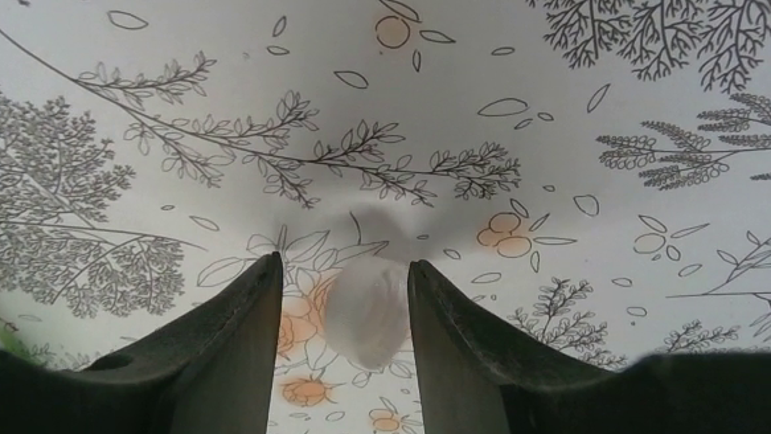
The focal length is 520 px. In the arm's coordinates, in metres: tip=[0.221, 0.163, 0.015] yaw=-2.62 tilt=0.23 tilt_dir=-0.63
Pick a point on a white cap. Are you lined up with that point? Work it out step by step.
White cap: pixel (368, 315)
Spot straight below the gripper: (346, 252)
Offset right in the picture ≈ 0.007 m
Offset up in the picture ≈ -0.027 m
Picture right, in the arm's axes = (cos(yaw), sin(yaw)) = (cos(-2.62), sin(-2.62)) = (-0.867, -0.498)
Picture up, in the arm's axes = (-sin(yaw), cos(yaw)) = (0.498, -0.867)
Move = offset right × picture right + offset up × picture up = 0.007 × (-0.867, -0.498) + (-0.027) × (0.498, -0.867) = (-0.020, 0.020) m
New position = tip + move = (0.221, 0.163) + (-0.020, 0.020) = (0.201, 0.183) m
Length of the move = √((-0.020)² + 0.020²) = 0.028 m
Lined up (within 0.02 m)? 0.028 ≥ 0.02, so no
